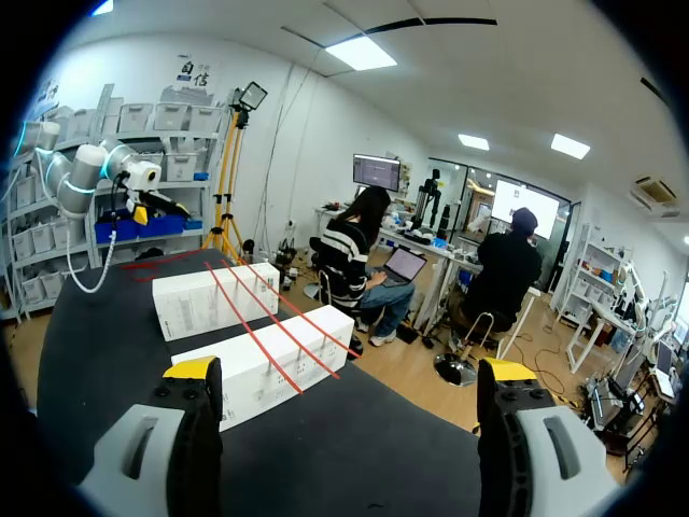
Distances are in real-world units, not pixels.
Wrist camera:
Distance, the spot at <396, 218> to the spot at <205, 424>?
7.1 ft
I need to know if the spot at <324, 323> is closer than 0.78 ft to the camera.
No
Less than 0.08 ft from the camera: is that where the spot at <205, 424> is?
No
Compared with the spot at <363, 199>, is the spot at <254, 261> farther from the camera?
Yes
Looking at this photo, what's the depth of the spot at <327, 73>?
7.6 ft
